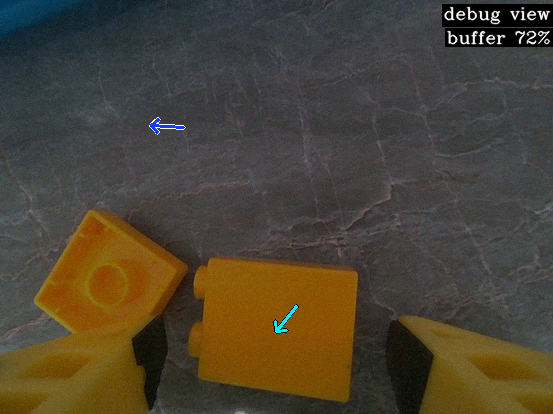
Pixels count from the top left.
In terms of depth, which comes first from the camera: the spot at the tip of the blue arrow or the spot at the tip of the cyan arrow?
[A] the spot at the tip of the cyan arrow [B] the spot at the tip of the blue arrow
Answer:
A
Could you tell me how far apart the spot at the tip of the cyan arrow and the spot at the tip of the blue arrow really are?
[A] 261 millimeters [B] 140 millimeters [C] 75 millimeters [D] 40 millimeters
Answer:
C
